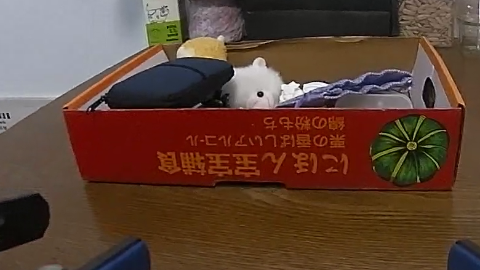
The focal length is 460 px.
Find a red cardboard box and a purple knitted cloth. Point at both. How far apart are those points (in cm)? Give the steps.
Red cardboard box: pixel (328, 149), depth ~ 34.4 cm
Purple knitted cloth: pixel (390, 80), depth ~ 38.1 cm
Offset in the image plane ~ 7.9 cm
Depth offset = 38.1 - 34.4 = 3.7 cm
Straight-line distance = sqrt(offset in the image plane**2 + depth offset**2) = sqrt(7.9**2 + 3.7**2) = 8.7 cm
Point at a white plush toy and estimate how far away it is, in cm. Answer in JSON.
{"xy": [256, 85], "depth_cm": 48.8}
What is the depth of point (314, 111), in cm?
33.1
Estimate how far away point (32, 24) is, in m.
1.055
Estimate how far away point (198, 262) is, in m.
0.290
